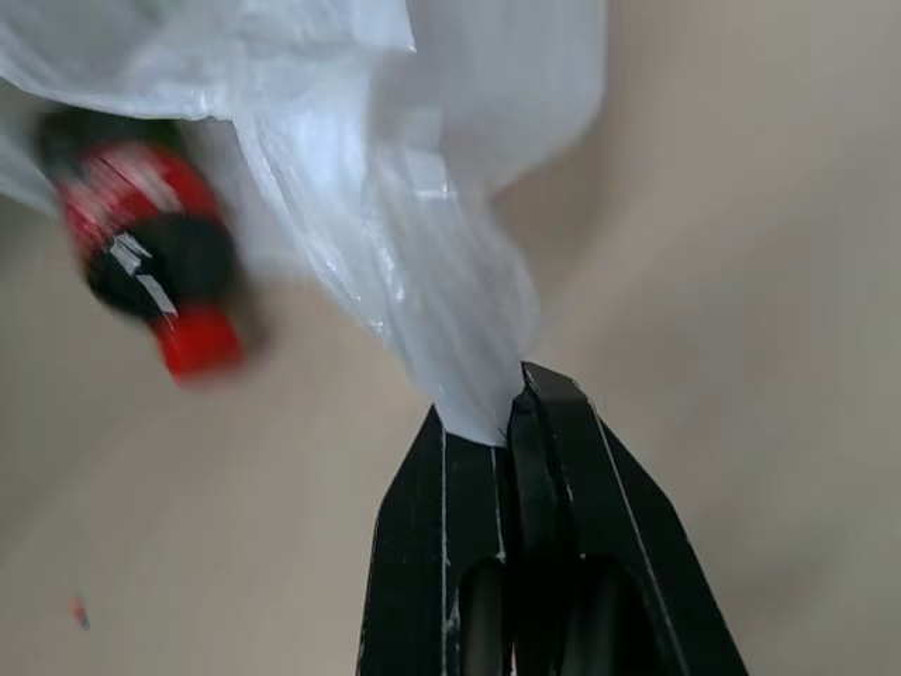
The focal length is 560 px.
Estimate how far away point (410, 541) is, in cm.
5.9
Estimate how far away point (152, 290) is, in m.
0.201
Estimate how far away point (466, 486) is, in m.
0.064
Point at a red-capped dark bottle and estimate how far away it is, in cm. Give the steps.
Pixel: (142, 217)
Edges: (80, 261), (218, 209)
Size in pixels = √((218 - 80)² + (261 - 209)²) = 147 px
Physical size ≈ 5.4 cm
Depth = focal length · physical size / size in pixels = 560 · 5.4 / 147 = 20.6 cm
